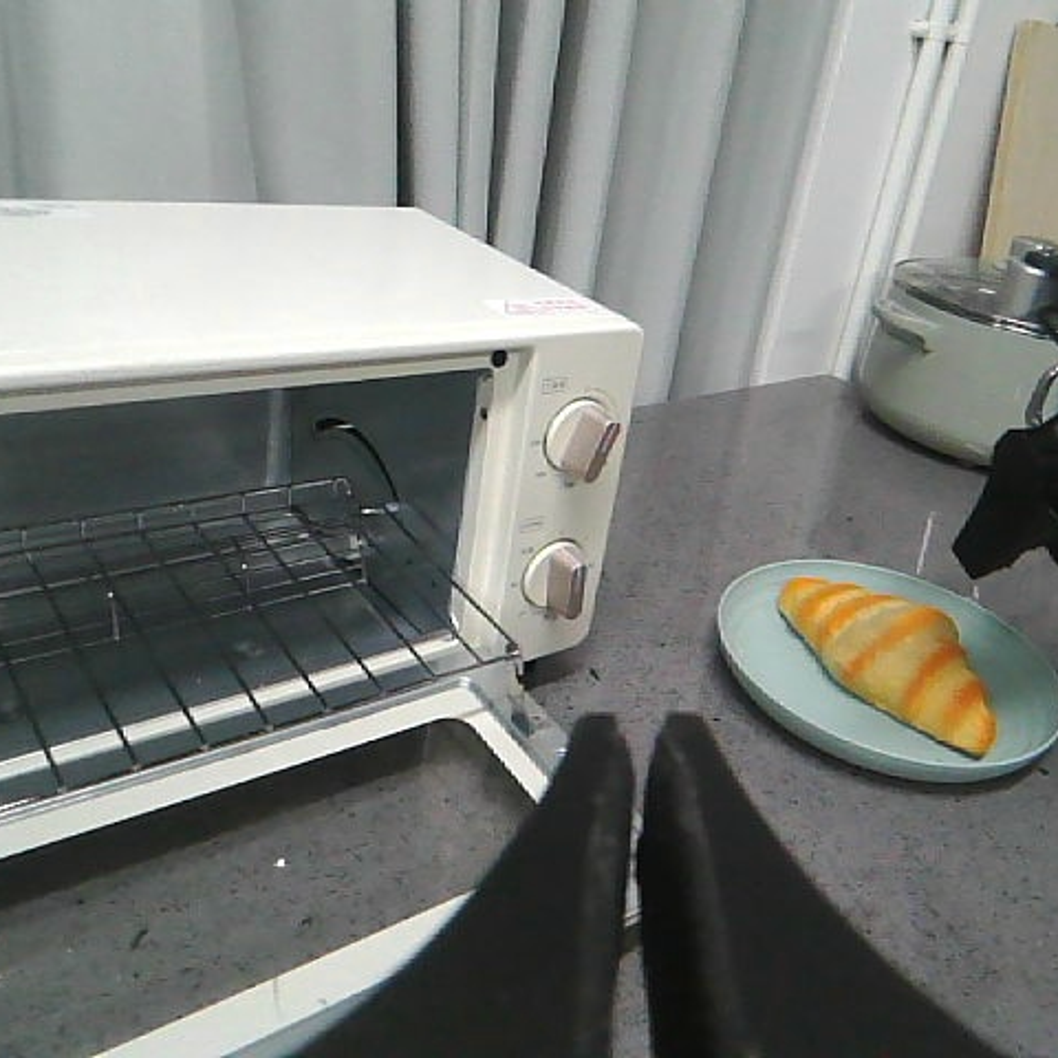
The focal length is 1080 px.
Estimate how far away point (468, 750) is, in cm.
50.2
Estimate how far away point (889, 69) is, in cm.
101.3
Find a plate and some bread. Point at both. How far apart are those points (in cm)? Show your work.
Plate: pixel (772, 662), depth ≈ 61.1 cm
Bread: pixel (891, 649), depth ≈ 59.4 cm
Difference across the image ≈ 6.4 cm
Depth difference = 61.1 − 59.4 = 1.7 cm
Distance = √(difference across the image² + depth difference²) = √(6.4² + 1.7²) = 6.6 cm
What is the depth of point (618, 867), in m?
0.08
